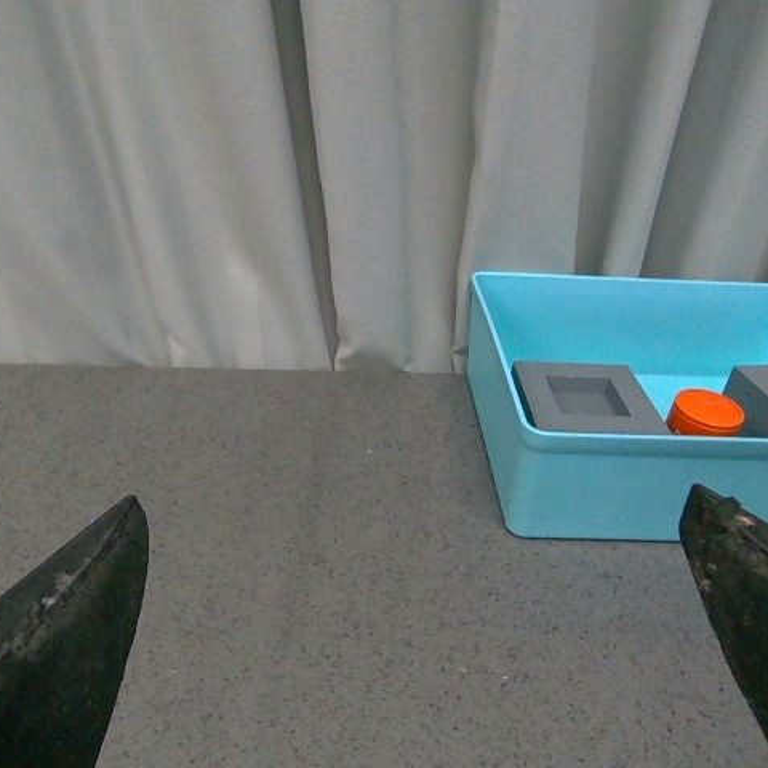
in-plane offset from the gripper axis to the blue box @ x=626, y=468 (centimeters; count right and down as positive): +16.8, +17.6
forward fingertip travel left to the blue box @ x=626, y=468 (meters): 0.247
